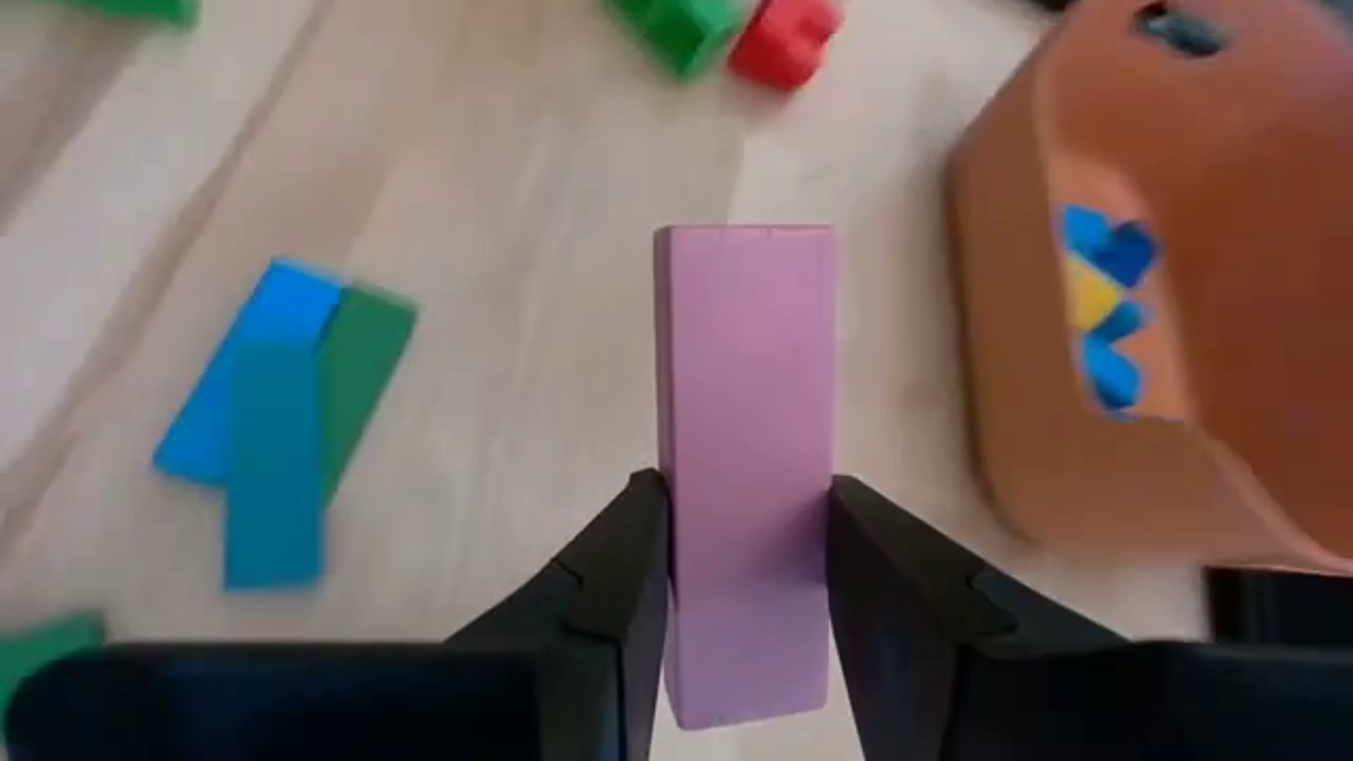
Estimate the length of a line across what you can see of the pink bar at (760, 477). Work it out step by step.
Physical size ≈ 2.4 cm
Edge pixels: (669, 477), (829, 477)
Size in pixels = 829 - 669 = 160 px
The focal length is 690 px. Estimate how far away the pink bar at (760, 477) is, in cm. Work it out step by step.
Distance from the camera = focal length × physical size / size in pixels = 690 × 2.4 / 160 = 10.3 cm
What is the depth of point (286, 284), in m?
0.227
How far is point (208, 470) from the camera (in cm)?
20.3
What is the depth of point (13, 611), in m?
0.189
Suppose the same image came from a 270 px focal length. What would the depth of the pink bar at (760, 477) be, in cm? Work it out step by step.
Distance from the camera = focal length × physical size / size in pixels = 270 × 2.4 / 160 = 4.0 cm
